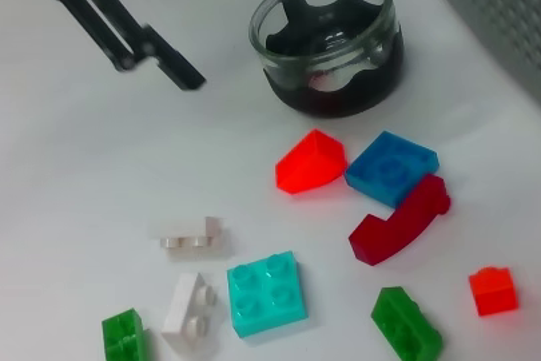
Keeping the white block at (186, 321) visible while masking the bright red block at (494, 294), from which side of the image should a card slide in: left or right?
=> right
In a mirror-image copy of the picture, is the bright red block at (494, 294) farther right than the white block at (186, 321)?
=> no
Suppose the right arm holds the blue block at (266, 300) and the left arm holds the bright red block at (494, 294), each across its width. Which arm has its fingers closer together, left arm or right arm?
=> left arm
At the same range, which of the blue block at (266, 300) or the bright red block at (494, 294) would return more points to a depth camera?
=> the blue block
